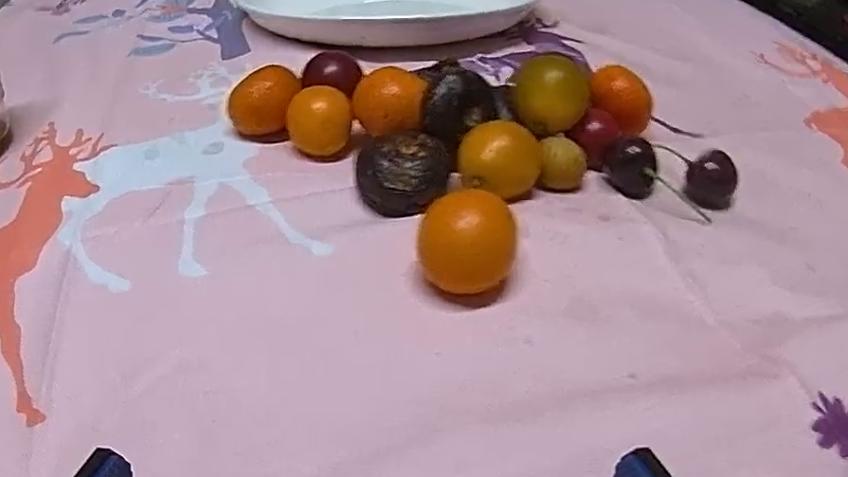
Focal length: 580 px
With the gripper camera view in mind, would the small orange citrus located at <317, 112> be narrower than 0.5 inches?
No
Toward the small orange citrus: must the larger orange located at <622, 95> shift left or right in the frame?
left
